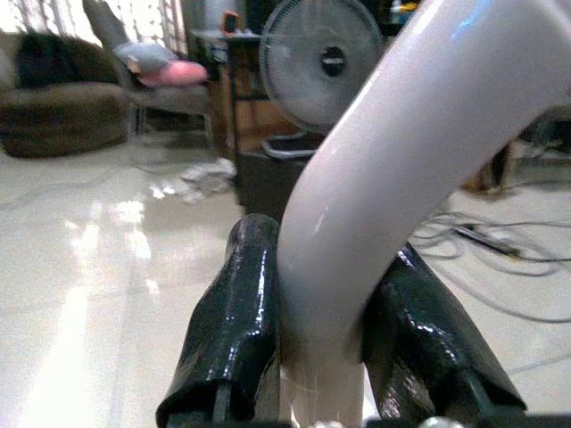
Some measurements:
Operator: Where in the image do you see the fan, and how far from the camera (in cm)?
Robot: (325, 59), 109.4 cm
Operator: what is distance of pixel (361, 95) to the camera
Reply in plain English.
Robot: The depth of pixel (361, 95) is 6.4 cm.
Operator: What's the camera's distance to pixel (485, 151)? Reply in plain English.
Robot: Pixel (485, 151) appears at a camera distance of 6.8 cm.
